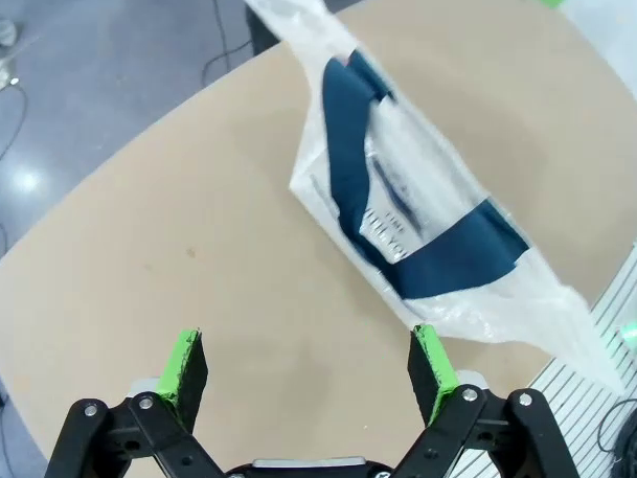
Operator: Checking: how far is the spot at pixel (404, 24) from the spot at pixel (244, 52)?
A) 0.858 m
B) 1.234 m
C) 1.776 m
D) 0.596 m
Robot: B
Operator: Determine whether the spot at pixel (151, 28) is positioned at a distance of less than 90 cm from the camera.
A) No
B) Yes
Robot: A
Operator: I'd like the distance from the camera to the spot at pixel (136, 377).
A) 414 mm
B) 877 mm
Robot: A
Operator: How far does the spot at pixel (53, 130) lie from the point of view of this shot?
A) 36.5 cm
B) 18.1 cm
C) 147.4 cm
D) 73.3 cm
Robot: C
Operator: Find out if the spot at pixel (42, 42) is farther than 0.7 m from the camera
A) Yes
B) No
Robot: A
